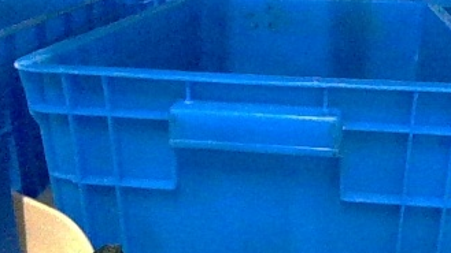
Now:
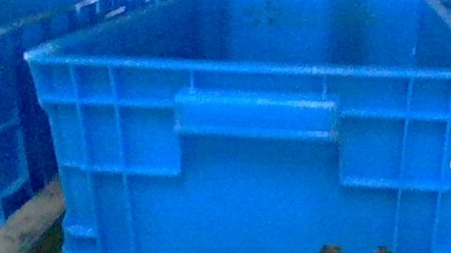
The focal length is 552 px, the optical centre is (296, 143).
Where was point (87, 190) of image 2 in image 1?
[79, 203]
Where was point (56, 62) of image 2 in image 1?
[47, 71]
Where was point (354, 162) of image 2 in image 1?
[355, 177]
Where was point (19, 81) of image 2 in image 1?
[12, 87]
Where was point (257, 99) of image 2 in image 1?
[255, 112]
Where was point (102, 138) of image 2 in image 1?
[94, 150]
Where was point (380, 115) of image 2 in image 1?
[383, 130]
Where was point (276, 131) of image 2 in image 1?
[274, 146]
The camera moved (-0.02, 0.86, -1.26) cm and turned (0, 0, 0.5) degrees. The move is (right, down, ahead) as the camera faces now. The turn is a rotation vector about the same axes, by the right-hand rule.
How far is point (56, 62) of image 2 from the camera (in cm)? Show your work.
Match in image 1: (47, 71)
Lens distortion: small
Corrected for the turn = (47, 71) rotated by (0, 0, -0.5) degrees = (46, 73)
Parallax in y = 73 − 62 = 11 px
Pixels from centre = 73 − 143 = -70 px
Depth = (focal length × move down − pixels from centre × move ahead) / parallax = (552 × 0.86 − (-70) × (-1.26)) / 11 = (474.72 − 88.2) / 11 = 386.52 / 11 = 35.1 cm
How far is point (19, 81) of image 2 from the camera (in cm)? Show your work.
Match in image 1: (12, 87)
Lens distortion: small
Corrected for the turn = (12, 87) rotated by (0, 0, -0.5) degrees = (12, 89)
Parallax in y = 89 − 81 = 8 px, too small to triangulate
Estimated depth ≈ 46.8 cm
